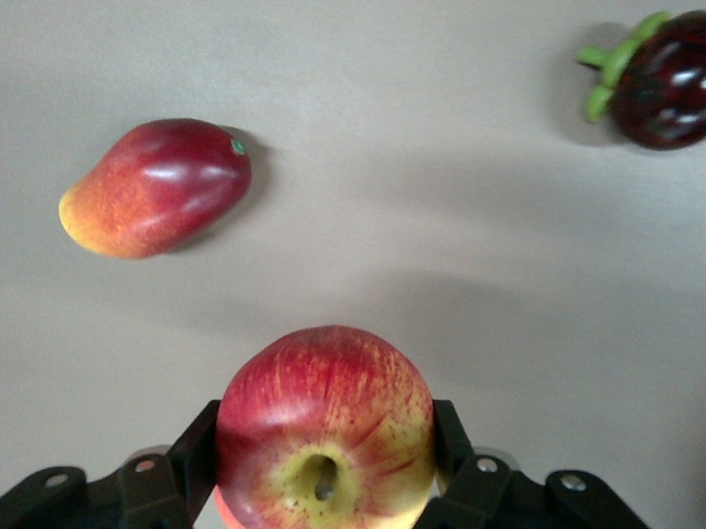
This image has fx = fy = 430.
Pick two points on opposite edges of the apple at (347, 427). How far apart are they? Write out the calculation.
Physical size ~ 6.7 cm
Opposite edges: (216, 427), (432, 427)
Size in the image = 432 - 216 = 216 px
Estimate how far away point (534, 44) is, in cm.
23.8
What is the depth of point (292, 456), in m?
0.121
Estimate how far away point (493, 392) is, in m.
0.299
